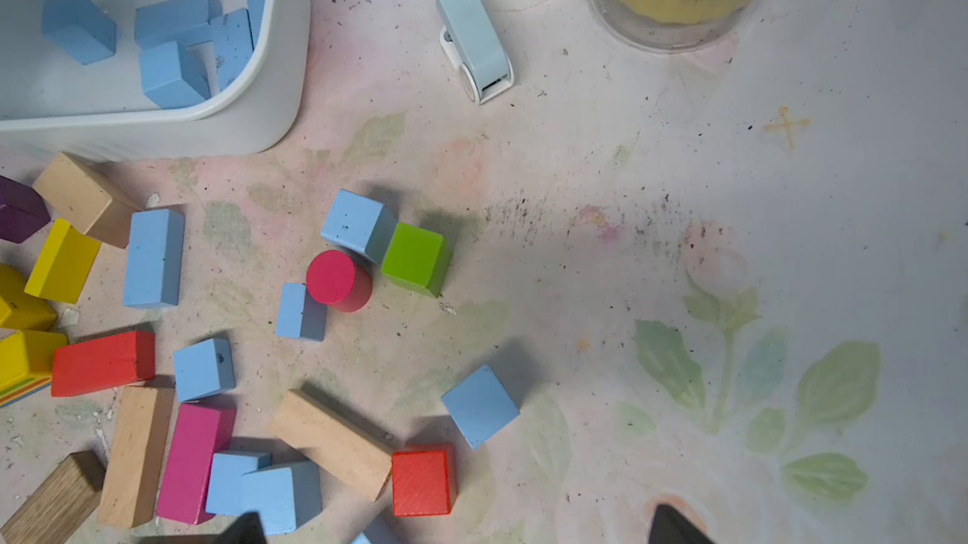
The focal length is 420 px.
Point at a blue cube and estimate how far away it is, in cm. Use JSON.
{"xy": [77, 24], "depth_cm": 30.4}
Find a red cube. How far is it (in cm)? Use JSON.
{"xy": [423, 465], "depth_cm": 21.4}
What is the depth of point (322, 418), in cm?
24.1
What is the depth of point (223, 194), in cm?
29.7
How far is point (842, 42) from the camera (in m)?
0.26
